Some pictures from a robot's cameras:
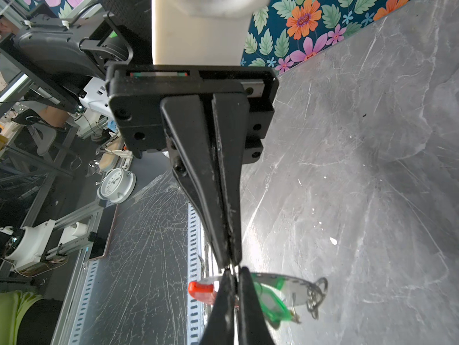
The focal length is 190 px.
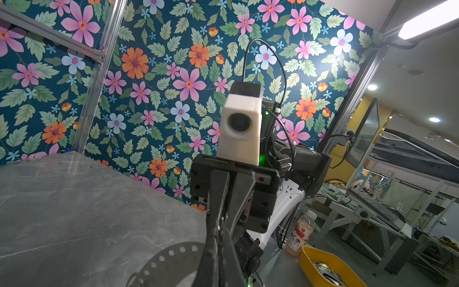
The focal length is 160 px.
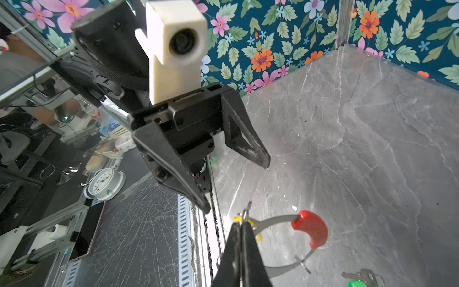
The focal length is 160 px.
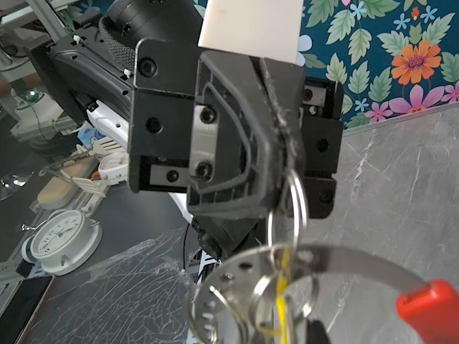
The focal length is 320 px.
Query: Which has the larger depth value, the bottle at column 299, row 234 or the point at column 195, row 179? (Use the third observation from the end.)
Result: Between the bottle at column 299, row 234 and the point at column 195, row 179, the more distant from the lens is the bottle at column 299, row 234.
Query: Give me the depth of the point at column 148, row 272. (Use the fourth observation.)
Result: From the lens, the point at column 148, row 272 is about 23.8 inches away.
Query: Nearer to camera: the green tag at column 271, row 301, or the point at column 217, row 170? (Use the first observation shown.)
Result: Between the green tag at column 271, row 301 and the point at column 217, row 170, the one that comes first in depth is the point at column 217, row 170.
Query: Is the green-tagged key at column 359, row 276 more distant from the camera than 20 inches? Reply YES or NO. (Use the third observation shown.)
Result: NO.
